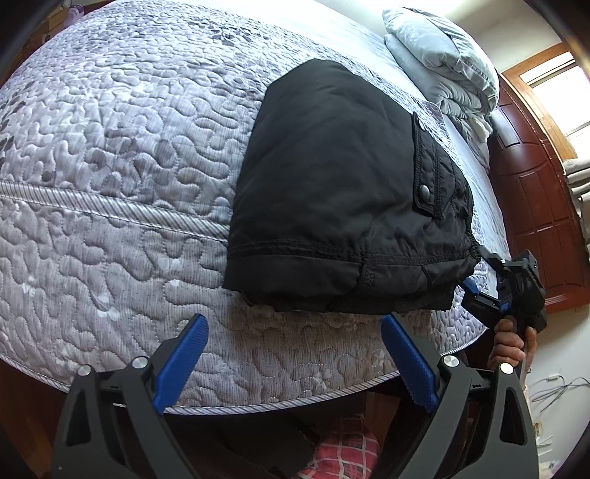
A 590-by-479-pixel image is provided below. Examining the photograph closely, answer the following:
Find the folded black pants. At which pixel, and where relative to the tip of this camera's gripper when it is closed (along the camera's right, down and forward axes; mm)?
(332, 192), offset (23, -71, 3)

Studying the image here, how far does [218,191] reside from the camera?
19.2cm

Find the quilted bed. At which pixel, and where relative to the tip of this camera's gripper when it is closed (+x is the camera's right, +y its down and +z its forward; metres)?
(110,184), offset (-0.156, -0.092, 0.011)

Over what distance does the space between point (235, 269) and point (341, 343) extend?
142 millimetres

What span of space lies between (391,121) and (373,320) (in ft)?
0.706

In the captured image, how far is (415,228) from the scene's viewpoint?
175 millimetres

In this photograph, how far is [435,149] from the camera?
0.698 ft

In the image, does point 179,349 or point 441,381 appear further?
point 179,349

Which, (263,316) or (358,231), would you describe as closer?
(358,231)

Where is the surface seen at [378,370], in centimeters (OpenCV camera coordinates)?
(10.1, 14.3, 23.5)

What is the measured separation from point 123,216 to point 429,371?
218mm

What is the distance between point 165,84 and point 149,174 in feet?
0.445

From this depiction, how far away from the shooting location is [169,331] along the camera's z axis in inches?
5.66

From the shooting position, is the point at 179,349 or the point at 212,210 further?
the point at 212,210

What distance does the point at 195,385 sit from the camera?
0.465 feet

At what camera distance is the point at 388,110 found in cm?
18.3

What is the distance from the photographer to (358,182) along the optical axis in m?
0.145

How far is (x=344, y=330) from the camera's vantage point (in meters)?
0.221

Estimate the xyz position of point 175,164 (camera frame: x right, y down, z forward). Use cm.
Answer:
(-10.6, -7.8, 17.4)
